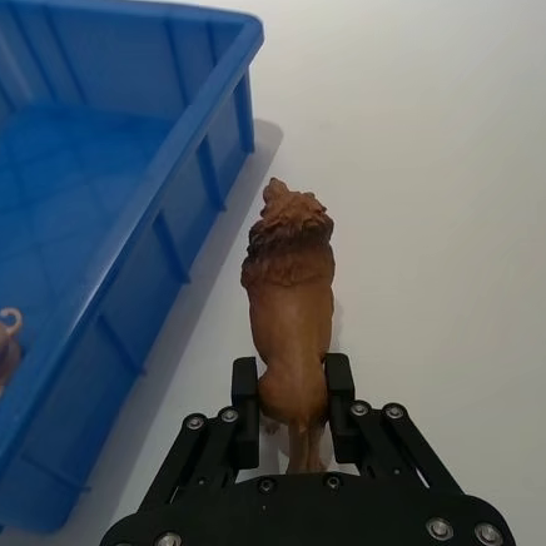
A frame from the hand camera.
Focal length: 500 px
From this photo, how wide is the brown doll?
2.8 cm.
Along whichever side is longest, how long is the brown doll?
7.9 cm.
